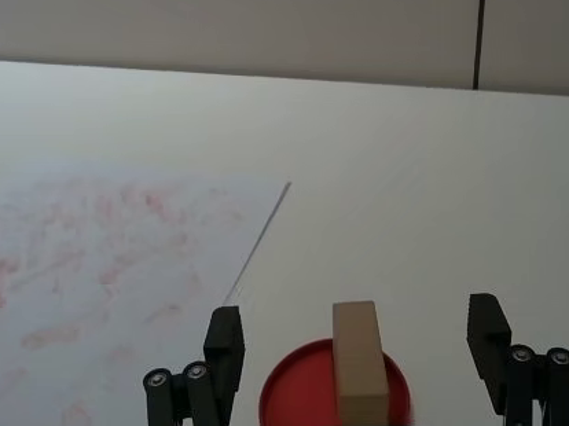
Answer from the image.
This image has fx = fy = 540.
the surface at (48, 19) rearward offset from the surface at (223, 242) ... 21 cm.
shallower of the surface at (118, 197) and the surface at (402, 322) ... The surface at (402, 322).
the surface at (136, 271) camera range ... 33 cm.
depth of the surface at (219, 195) ... 38 cm.
camera depth of the surface at (195, 379) ... 15 cm.
dist the surface at (223, 242) to the surface at (48, 19) ... 36 cm.
